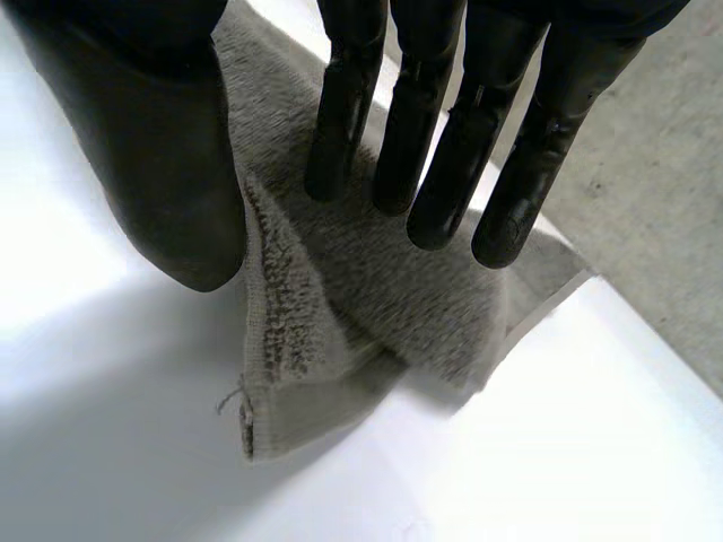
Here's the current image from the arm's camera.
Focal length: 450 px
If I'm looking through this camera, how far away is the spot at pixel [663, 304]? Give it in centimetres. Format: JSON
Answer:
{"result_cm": 57.7}
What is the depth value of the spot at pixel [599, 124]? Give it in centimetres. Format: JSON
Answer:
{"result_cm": 58.2}
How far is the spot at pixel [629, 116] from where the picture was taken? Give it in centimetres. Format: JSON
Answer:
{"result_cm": 56.2}
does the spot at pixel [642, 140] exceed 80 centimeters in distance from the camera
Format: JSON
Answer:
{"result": false}
